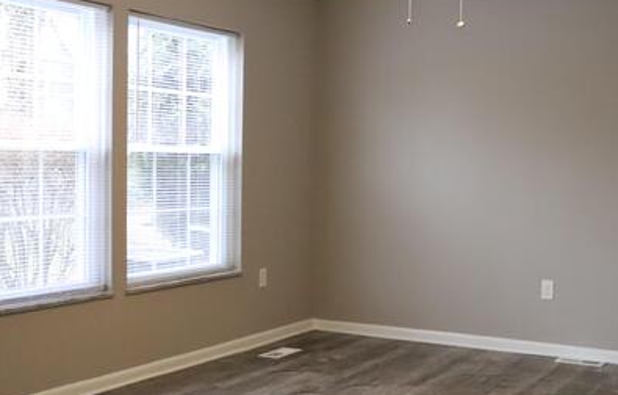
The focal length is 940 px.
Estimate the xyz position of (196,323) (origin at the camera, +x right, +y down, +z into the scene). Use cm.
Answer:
(-67, 75, 560)

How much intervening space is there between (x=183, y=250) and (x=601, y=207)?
2.59 metres

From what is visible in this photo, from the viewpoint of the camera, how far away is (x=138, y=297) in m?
5.15

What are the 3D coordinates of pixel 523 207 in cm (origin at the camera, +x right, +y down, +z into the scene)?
(139, 7, 610)

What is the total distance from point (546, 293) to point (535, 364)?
1.72ft

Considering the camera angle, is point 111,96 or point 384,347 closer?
point 111,96

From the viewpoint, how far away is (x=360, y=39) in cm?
664

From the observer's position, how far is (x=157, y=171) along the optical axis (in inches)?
210

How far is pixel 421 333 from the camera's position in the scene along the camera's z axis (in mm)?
6448

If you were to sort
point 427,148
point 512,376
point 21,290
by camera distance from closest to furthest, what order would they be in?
point 21,290 < point 512,376 < point 427,148

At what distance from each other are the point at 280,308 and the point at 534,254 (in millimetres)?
1733

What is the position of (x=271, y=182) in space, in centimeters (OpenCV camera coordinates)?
(-25, -10, 631)

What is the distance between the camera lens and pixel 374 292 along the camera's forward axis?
6.62 metres

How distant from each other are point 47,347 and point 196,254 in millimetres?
1339

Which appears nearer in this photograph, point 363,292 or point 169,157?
point 169,157

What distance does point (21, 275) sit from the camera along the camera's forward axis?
4.51m

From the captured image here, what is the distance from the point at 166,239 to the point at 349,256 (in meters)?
1.69

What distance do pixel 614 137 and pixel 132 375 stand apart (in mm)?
3219

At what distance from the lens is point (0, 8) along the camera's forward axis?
4.36 metres

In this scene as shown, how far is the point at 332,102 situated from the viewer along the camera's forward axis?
266 inches

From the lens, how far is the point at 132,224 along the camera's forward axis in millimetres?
5156

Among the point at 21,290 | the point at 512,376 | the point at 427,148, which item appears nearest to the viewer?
the point at 21,290

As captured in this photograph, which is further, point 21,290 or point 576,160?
point 576,160
